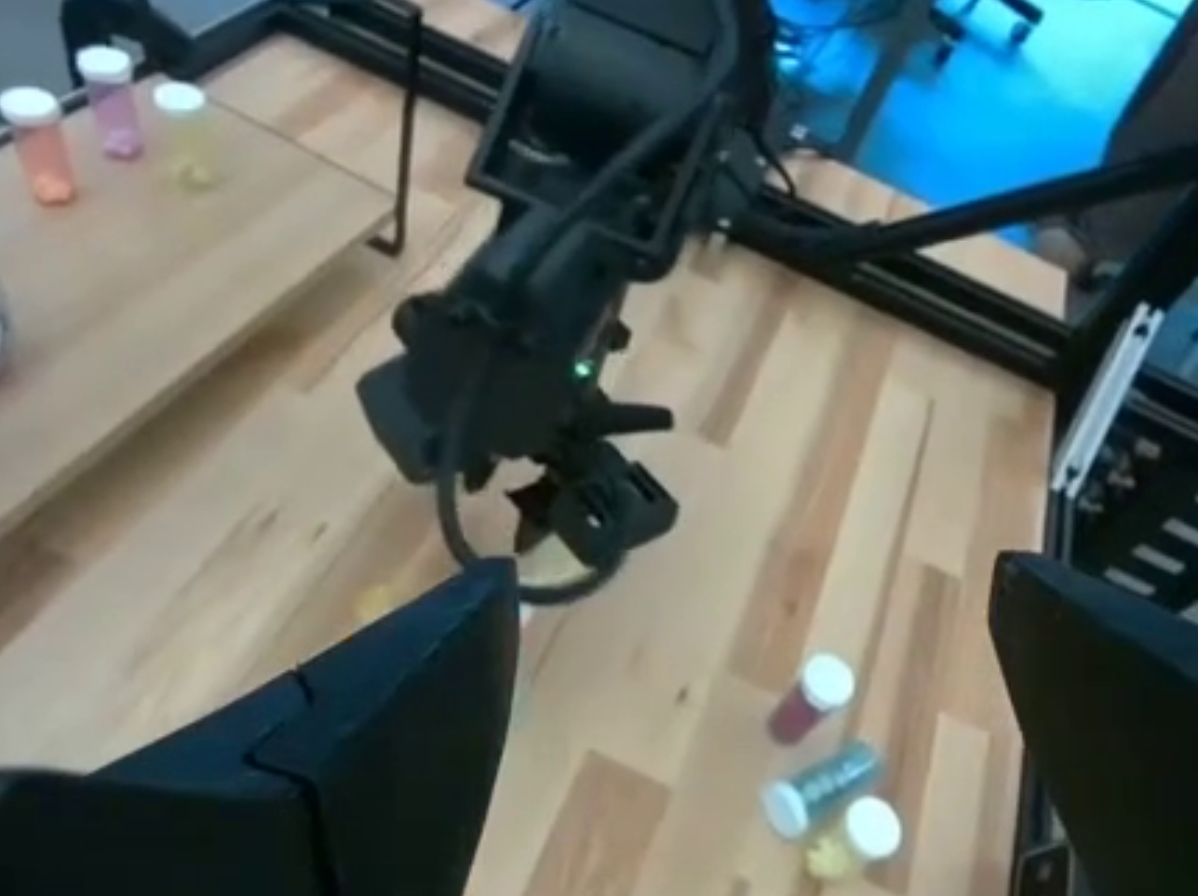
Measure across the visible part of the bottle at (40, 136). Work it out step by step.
Physical size: about 6.4 cm
Edges: (22, 87), (65, 202)
Apparent size = sqrt((65 - 22)^2 + (202 - 87)^2) = 123 px
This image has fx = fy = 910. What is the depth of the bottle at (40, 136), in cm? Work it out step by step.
Depth = focal length * physical size / apparent size = 910 * 6.4 / 123 = 47.3 cm
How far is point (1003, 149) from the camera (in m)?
2.809
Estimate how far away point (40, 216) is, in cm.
51.5
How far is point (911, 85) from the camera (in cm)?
292.1
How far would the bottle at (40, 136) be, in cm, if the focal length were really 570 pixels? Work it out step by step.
Depth = focal length * physical size / apparent size = 570 * 6.4 / 123 = 29.7 cm
